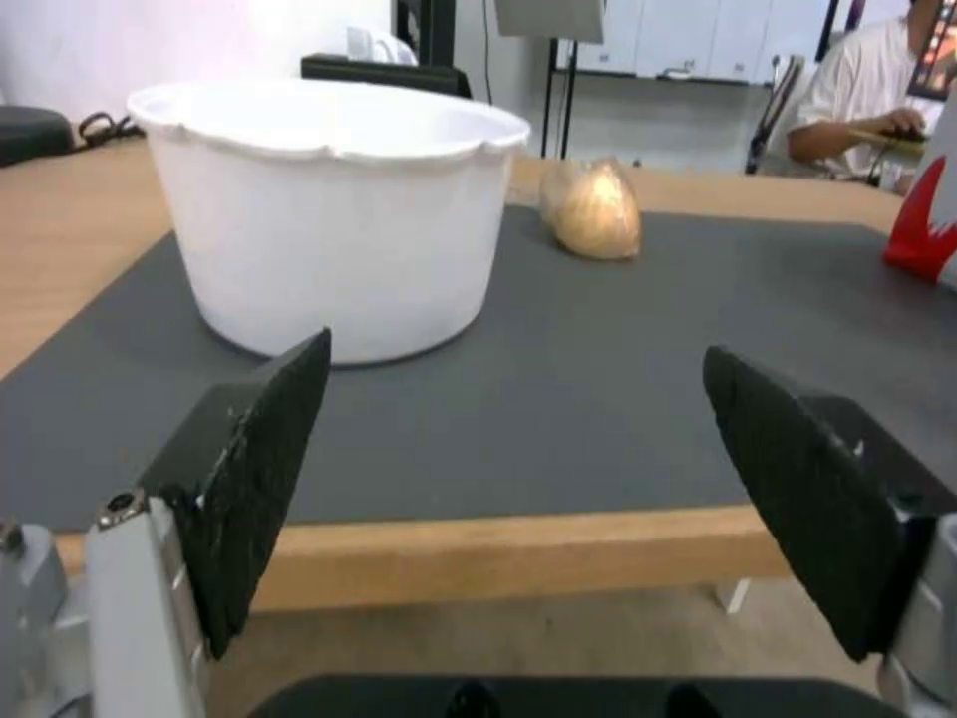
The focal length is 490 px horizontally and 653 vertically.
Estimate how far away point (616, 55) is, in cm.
275.9
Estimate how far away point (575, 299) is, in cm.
37.7
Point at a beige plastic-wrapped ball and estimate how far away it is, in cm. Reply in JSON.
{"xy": [589, 207], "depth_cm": 42.4}
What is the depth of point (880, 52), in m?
1.774
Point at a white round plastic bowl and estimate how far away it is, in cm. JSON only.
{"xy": [337, 205], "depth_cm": 22.6}
